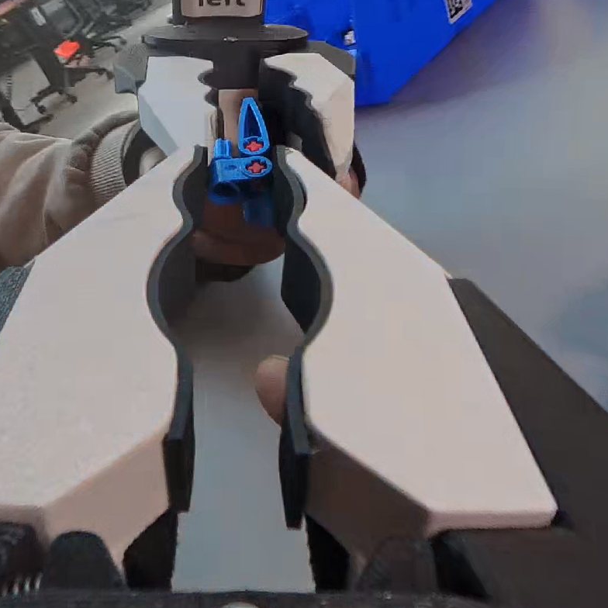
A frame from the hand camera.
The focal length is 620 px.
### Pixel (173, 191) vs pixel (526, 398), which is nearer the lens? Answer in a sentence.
Between pixel (173, 191) and pixel (526, 398), the one closer to the camera is pixel (526, 398).

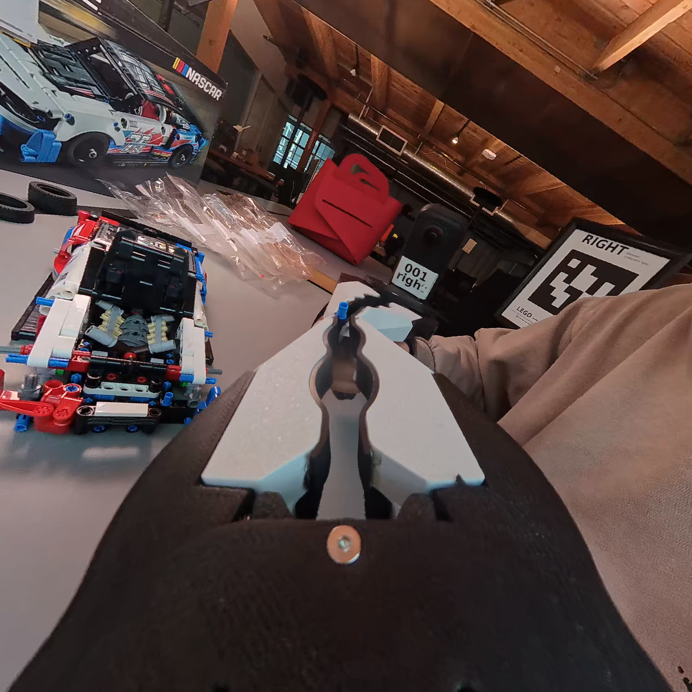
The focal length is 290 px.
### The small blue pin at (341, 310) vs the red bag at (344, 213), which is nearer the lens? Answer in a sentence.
Between the small blue pin at (341, 310) and the red bag at (344, 213), the one closer to the camera is the small blue pin.

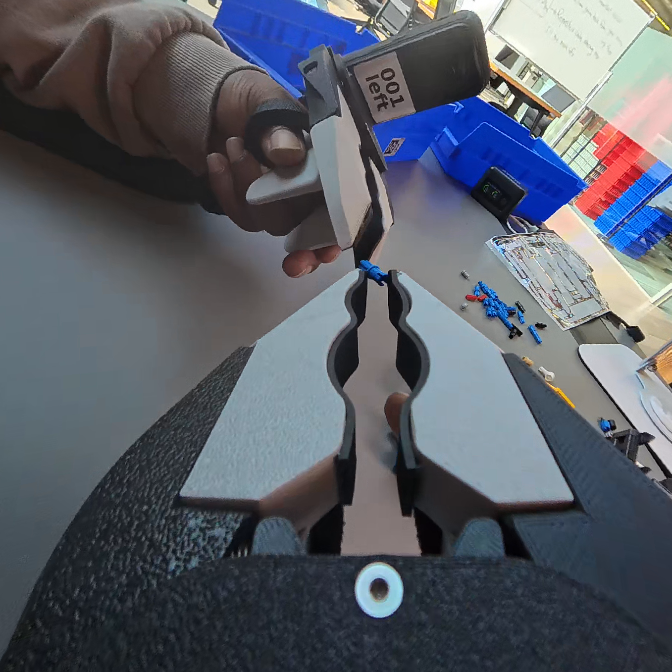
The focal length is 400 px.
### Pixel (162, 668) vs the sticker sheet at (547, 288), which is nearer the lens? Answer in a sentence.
Between pixel (162, 668) and the sticker sheet at (547, 288), the one closer to the camera is pixel (162, 668).

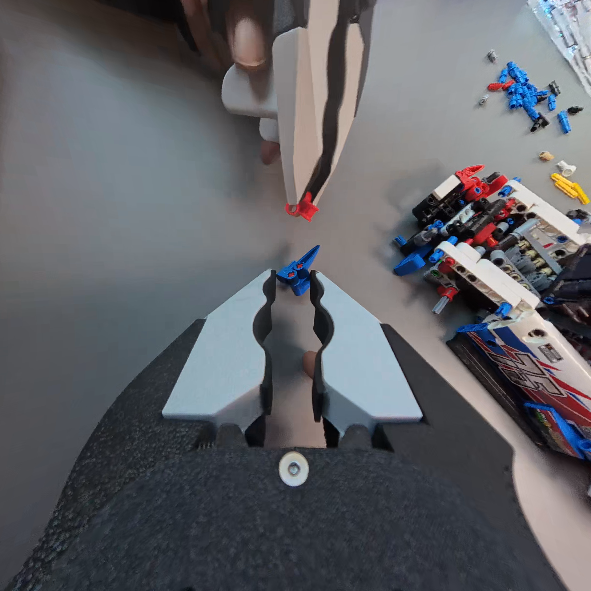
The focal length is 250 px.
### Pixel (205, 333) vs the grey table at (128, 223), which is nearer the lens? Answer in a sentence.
Between pixel (205, 333) and the grey table at (128, 223), the one closer to the camera is pixel (205, 333).

